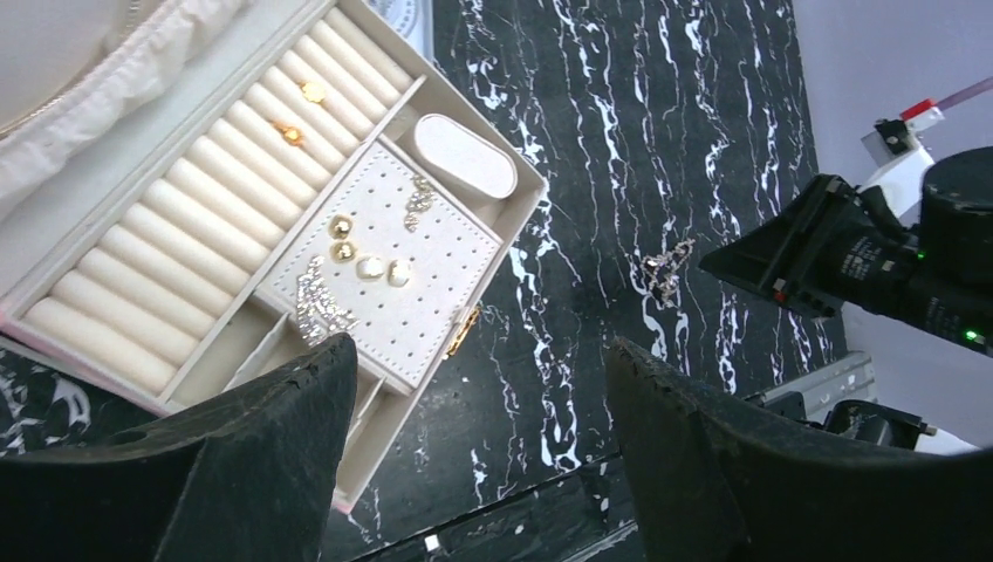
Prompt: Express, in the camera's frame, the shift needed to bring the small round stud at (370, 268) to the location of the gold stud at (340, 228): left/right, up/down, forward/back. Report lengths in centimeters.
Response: left: 1.6, up: 2.1, back: 0.1

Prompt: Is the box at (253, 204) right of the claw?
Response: No.

